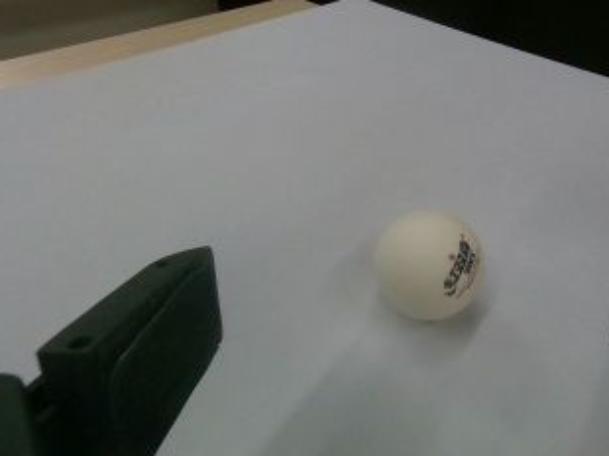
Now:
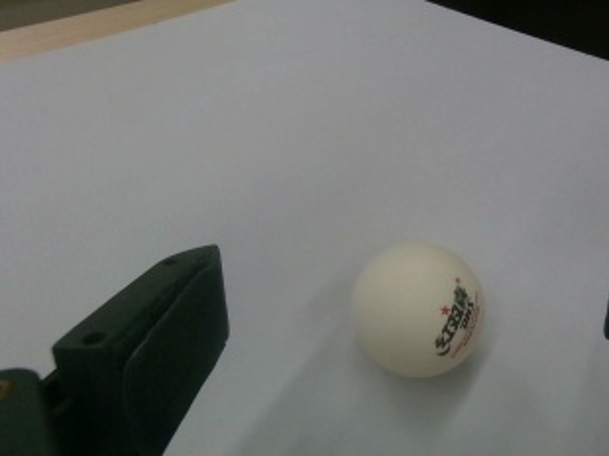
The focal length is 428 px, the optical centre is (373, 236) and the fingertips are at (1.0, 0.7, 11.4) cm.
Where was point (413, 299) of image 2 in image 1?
[424, 250]
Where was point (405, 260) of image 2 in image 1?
[418, 220]
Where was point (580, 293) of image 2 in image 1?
[573, 267]
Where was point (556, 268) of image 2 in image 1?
[552, 246]
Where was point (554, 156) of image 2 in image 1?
[550, 155]
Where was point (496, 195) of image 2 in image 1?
[496, 186]
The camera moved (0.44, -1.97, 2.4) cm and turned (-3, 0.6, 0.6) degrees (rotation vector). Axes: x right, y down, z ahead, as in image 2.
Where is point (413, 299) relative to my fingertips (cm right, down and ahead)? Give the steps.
Same point in image 1: (424, 250)
Lens distortion: small
Without the rotation = (424, 250) rotated by (3, -0.6, -0.6) degrees = (419, 227)
Parallax in y = 227 - 299 = -72 px
Pixels from centre = 227 - 236 = -9 px
Depth = (focal length * move down - pixels from centre * move ahead) / parallax = (428 * (-1.97) - (-9) * 2.4) / (-72) = (-843.16 - (-21.6)) / (-72) = -821.56 / (-72) = 11.4 cm
Right of the camera = (x - centre x) * depth / focal length = (413 - 373) * 11.4 / 428 = 1.1 cm
Down from the camera = (y - centre y) * depth / focal length = (299 - 236) * 11.4 / 428 = 1.7 cm
From the fingertips = (right, down, depth) - fingertips = (1.1, 1.7, 11.4) - (1.0, 0.7, 11.4) = (0.1, 1.0, 0.0) cm
If I closed now, would that point be between the fingertips? yes
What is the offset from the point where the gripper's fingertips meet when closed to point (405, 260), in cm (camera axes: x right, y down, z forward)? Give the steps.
Same point in image 1: (418, 220)
Lens distortion: small
Without the rotation = (418, 220) rotated by (3, -0.6, -0.6) degrees = (413, 197)
Parallax in y = 197 - 260 = -63 px
Pixels from centre = 197 - 236 = -39 px
Depth = (focal length * move down - pixels from centre * move ahead) / parallax = (428 * (-1.97) - (-39) * 2.4) / (-63) = (-843.16 - (-93.6)) / (-63) = -749.56 / (-63) = 11.9 cm
Right of the camera = (x - centre x) * depth / focal length = (405 - 373) * 11.9 / 428 = 0.9 cm
Down from the camera = (y - centre y) * depth / focal length = (260 - 236) * 11.9 / 428 = 0.7 cm
From the fingertips = (right, down, depth) - fingertips = (0.9, 0.7, 11.9) - (1.0, 0.7, 11.4) = (-0.1, 0.0, 0.5) cm
If I closed now, would that point be between the fingertips? maybe
